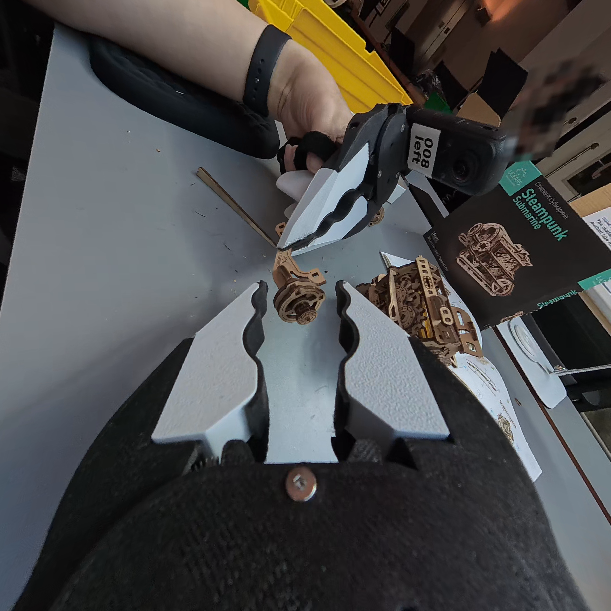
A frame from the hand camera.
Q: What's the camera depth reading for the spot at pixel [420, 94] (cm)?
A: Around 206.1 cm.
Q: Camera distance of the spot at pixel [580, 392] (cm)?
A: Around 99.4 cm.
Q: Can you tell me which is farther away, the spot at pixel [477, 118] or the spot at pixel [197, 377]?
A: The spot at pixel [477, 118].
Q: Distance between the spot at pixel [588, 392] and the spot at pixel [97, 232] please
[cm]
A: Around 161.1 cm.
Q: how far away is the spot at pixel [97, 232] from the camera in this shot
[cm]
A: Around 15.9 cm.
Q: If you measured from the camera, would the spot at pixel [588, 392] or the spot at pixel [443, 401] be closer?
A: The spot at pixel [443, 401].
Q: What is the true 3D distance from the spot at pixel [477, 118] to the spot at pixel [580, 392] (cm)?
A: Around 181.0 cm.
